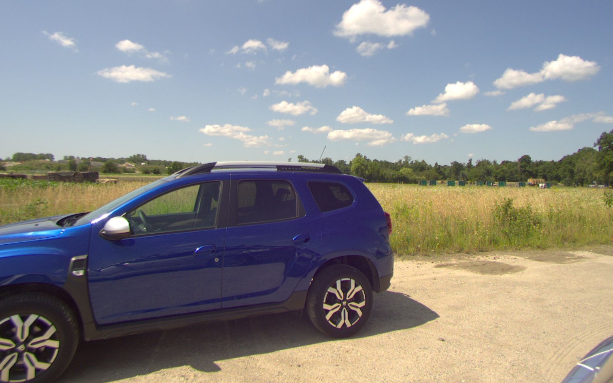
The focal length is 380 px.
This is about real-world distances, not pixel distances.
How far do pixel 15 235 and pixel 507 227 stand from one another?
9921 mm

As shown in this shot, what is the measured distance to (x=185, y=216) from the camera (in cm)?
447

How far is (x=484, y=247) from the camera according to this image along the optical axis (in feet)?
29.2

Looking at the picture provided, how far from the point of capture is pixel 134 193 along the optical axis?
10.6 feet

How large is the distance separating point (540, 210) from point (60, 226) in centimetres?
1386

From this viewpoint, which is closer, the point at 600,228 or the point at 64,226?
the point at 64,226

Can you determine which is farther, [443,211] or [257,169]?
[443,211]

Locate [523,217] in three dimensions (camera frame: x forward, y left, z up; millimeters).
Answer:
(10633, -5893, -690)

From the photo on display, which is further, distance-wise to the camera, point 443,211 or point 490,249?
point 443,211

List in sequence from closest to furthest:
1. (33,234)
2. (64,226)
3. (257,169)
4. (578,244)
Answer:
(33,234) < (64,226) < (257,169) < (578,244)

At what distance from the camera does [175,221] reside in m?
4.45

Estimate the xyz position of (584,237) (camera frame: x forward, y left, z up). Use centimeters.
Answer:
(1032, -726, -115)

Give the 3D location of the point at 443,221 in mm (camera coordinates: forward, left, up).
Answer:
(9014, -3191, -674)

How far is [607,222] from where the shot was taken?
38.2 ft

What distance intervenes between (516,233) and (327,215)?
7783mm

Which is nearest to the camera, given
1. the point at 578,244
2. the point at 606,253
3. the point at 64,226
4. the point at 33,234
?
the point at 33,234

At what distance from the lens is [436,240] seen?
344 inches

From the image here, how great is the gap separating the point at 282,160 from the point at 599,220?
1171 centimetres

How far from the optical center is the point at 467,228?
9.72 meters

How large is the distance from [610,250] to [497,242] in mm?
2591

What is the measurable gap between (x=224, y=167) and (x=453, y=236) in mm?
6822

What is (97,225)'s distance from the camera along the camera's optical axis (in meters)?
2.91

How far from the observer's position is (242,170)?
3.52 metres
